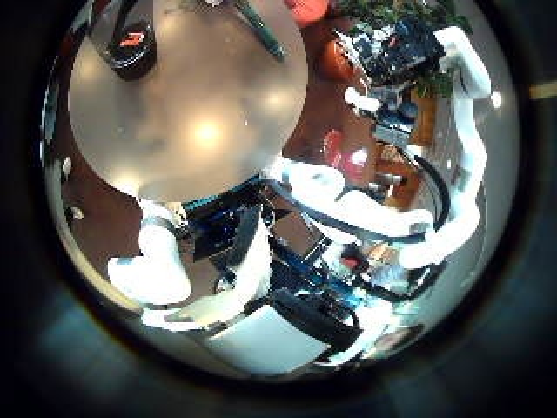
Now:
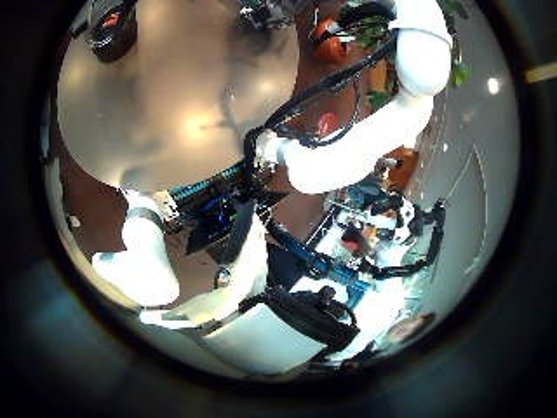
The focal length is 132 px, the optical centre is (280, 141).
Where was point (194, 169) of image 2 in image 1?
[208, 184]
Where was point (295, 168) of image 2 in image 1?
[299, 190]
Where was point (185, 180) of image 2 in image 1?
[199, 194]
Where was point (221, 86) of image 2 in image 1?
[236, 110]
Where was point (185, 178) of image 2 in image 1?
[199, 192]
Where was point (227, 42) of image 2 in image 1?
[242, 68]
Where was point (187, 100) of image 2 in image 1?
[204, 122]
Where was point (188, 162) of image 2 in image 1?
[202, 178]
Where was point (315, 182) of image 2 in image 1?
[317, 204]
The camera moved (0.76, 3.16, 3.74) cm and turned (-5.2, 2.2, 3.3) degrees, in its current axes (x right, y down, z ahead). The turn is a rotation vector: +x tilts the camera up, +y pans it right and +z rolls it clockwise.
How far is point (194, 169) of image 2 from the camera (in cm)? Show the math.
Match in image 1: (208, 184)
Lens distortion: too large to triangulate
Depth by eye ≈ 29.5 cm
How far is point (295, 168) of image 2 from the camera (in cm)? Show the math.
Match in image 1: (299, 190)
Lens distortion: small
Corrected for the turn = (299, 190) rotated by (5.2, -2.2, -3.3) degrees = (296, 176)
Parallax in y = 176 − 168 = 8 px, too small to triangulate
Depth by eye ≈ 30.3 cm
